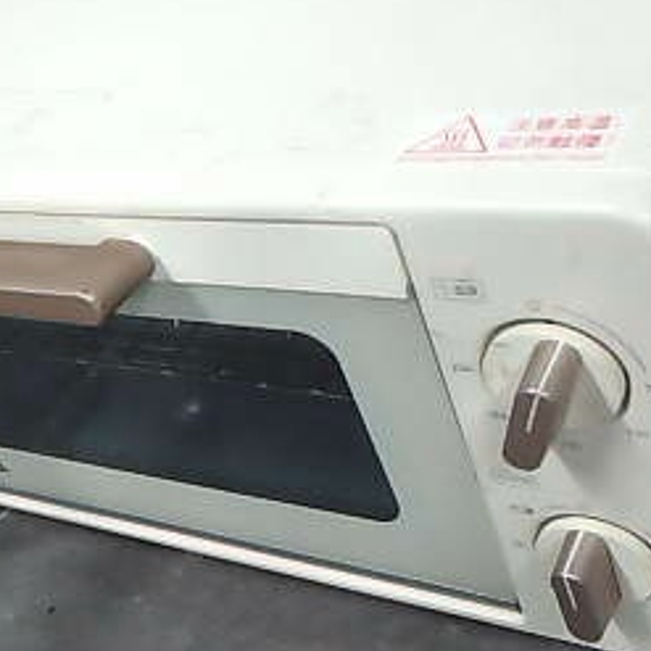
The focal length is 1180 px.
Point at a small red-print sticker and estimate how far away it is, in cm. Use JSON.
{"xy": [536, 133], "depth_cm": 27.5}
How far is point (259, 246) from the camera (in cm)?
31.2
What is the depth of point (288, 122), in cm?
32.1
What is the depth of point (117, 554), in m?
0.528
